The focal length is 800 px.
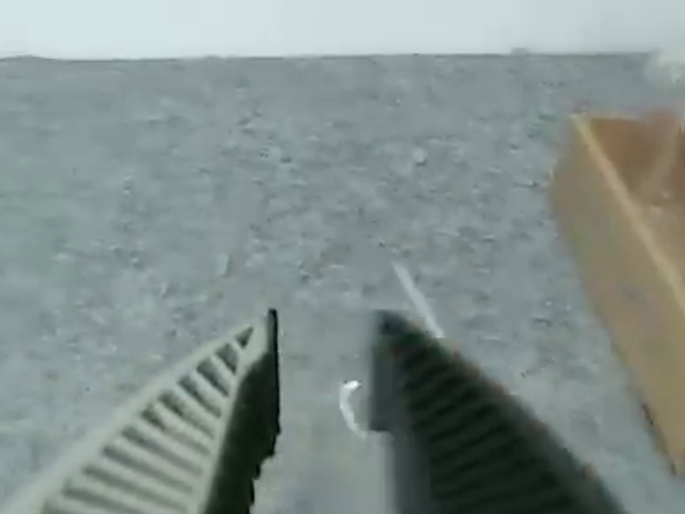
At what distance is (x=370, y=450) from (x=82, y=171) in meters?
0.21

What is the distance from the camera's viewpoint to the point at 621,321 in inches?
12.68

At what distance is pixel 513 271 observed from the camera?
36.5cm

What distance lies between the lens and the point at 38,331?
12.90 inches

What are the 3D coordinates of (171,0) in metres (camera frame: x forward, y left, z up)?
(0.470, 0.101, 0.152)

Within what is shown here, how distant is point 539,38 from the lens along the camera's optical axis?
517mm

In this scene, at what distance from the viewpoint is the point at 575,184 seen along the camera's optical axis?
36.9 cm

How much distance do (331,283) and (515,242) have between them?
9.3cm

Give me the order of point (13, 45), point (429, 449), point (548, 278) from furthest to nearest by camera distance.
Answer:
point (13, 45)
point (548, 278)
point (429, 449)

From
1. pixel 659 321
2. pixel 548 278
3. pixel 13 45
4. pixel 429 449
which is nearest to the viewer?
pixel 429 449

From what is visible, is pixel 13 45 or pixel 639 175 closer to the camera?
pixel 639 175

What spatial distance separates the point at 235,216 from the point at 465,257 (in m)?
0.11

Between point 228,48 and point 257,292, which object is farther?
point 228,48

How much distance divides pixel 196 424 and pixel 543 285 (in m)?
0.28

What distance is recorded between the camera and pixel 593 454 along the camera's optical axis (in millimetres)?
296

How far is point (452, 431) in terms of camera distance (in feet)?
0.33

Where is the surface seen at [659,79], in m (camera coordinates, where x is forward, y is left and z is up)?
(0.338, -0.136, 0.076)

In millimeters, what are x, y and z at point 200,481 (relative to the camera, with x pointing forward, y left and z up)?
(90, 15, -24)

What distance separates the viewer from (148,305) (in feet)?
1.12

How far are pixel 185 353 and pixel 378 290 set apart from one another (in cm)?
8.6

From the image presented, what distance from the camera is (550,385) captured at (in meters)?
0.32

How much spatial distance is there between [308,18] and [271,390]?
403 millimetres

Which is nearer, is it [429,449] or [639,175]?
[429,449]
